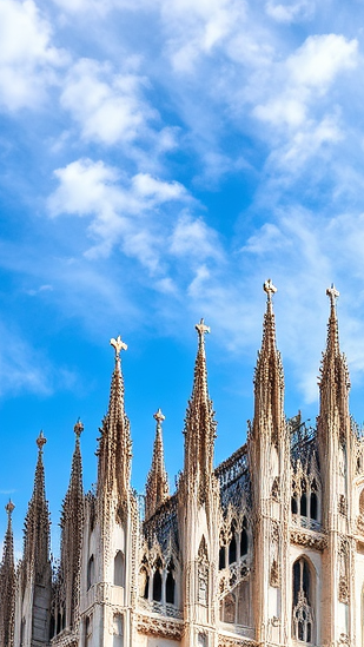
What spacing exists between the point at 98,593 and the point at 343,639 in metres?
10.2

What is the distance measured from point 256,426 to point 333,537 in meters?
5.01

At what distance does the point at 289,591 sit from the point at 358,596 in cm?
371

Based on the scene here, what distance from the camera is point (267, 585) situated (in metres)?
51.4

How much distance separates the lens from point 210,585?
5008 centimetres

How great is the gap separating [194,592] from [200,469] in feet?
14.6

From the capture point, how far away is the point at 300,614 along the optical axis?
5277 cm

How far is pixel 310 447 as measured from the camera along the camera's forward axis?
56658 millimetres

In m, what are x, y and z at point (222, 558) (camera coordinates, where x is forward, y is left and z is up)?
(51.95, -1.40, -8.27)

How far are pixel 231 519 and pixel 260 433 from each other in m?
3.32

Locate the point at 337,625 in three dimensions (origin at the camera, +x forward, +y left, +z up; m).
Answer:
(52.55, -5.59, -10.84)

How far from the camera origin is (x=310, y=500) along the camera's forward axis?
5487 centimetres

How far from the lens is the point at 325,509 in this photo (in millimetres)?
54660

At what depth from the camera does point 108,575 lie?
47.8 m

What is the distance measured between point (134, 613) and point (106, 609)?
44.7 inches

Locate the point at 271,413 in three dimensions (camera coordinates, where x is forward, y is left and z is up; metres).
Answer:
(53.86, -3.25, -3.26)

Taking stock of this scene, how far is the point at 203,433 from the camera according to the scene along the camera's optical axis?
171ft

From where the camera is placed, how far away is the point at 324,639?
52.5 meters
